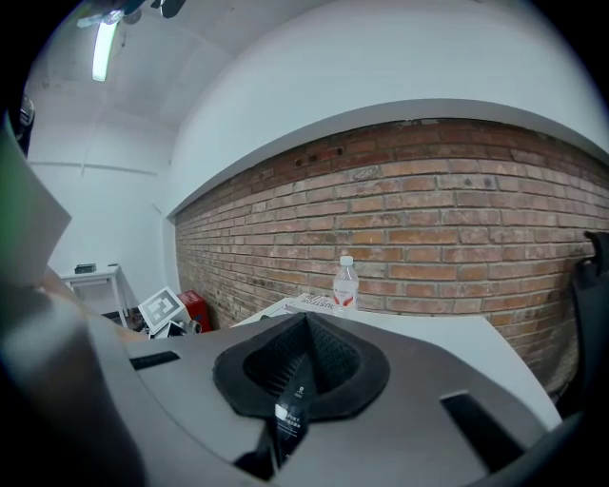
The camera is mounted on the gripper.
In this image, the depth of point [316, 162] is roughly 57 cm.
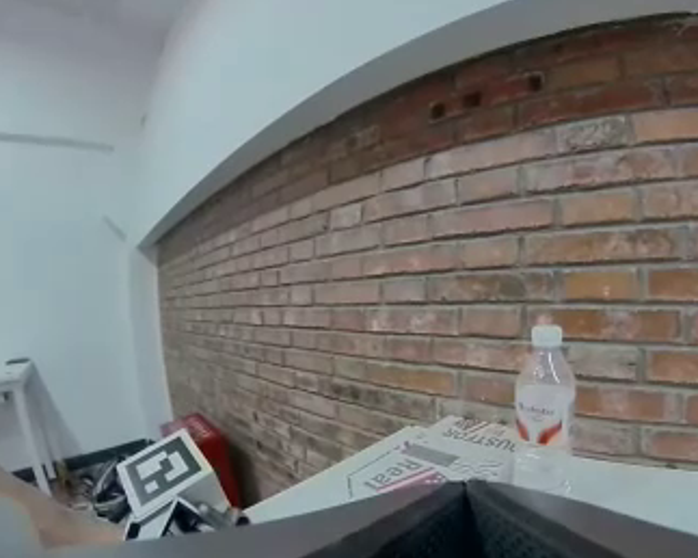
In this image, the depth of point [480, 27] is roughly 42 cm.
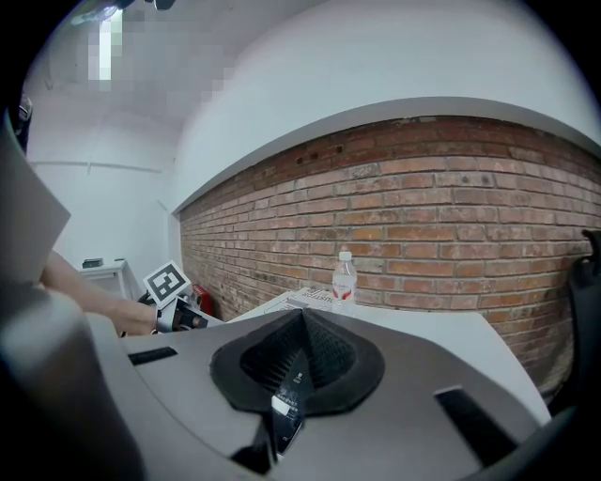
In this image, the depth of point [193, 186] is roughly 107 cm.
